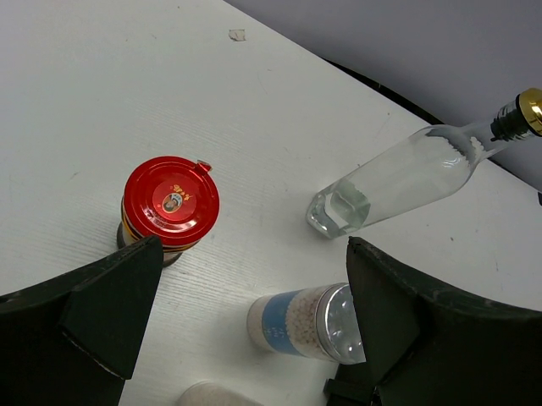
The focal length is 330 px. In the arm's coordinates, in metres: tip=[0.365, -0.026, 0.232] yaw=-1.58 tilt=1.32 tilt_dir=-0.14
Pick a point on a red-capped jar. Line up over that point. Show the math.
Red-capped jar: at (170, 203)
Going straight down, the gripper lands at: (161, 300)
Error right in the image ≈ -0.024 m (measured in the arm's xy plane; from this camera angle, the point appears right of the landing spot)
Error up in the image ≈ 0.047 m
Image right, in the arm's axes = (cos(yaw), sin(yaw)) = (cos(-1.58), sin(-1.58)) = (-0.009, -1.000)
Image up, in the arm's axes = (-sin(yaw), cos(yaw)) = (1.000, -0.009)
Move = error right · image right + error up · image up = -0.024 · (-0.009, -1.000) + 0.047 · (1.000, -0.009) = (0.047, 0.024) m
Goal = tip + move = (0.365, -0.026) + (0.047, 0.024) = (0.412, -0.002) m
Distance to move = √(0.047² + 0.024²) = 0.053 m
Lined up before the move (within 0.02 m)? 0.053 ≥ 0.02, so no
